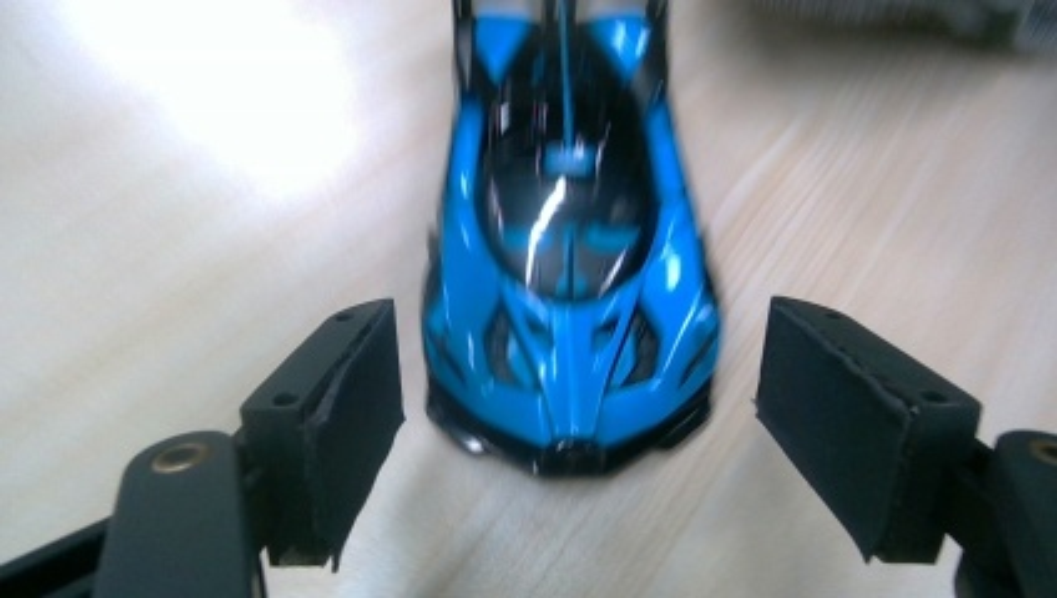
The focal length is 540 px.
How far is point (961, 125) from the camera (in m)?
0.18
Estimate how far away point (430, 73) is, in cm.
19.8
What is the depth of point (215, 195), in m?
0.17
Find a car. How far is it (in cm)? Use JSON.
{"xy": [569, 312], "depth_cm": 12.1}
